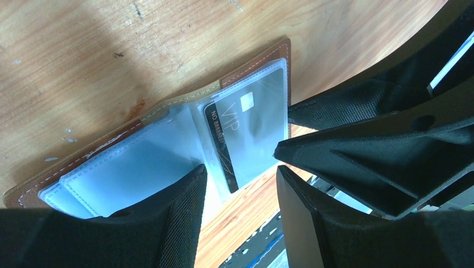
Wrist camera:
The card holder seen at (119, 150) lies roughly 0.069 meters from the fingertips.
